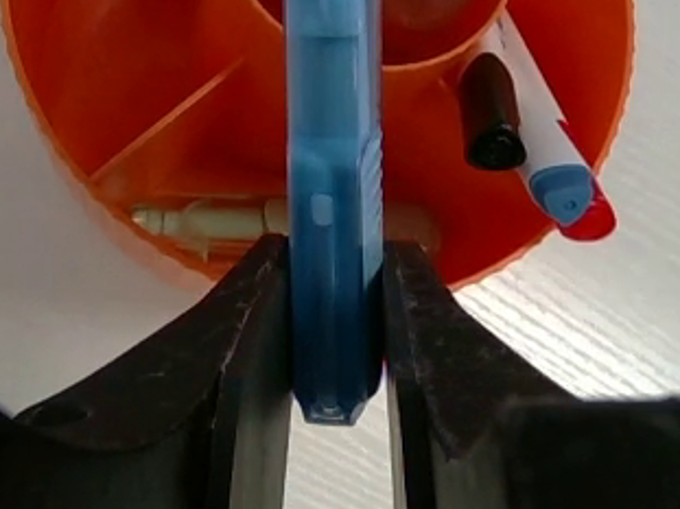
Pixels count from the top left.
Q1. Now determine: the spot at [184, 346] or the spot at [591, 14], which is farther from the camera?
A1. The spot at [591, 14].

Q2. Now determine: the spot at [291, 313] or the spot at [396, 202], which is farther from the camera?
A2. The spot at [396, 202].

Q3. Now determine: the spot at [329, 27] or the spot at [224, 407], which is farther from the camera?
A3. The spot at [329, 27].

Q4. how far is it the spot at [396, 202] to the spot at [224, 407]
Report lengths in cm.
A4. About 12.3 centimeters.

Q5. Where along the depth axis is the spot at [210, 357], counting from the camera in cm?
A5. About 9.3 centimeters.

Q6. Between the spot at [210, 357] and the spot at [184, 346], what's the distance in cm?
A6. About 0.6 centimeters.

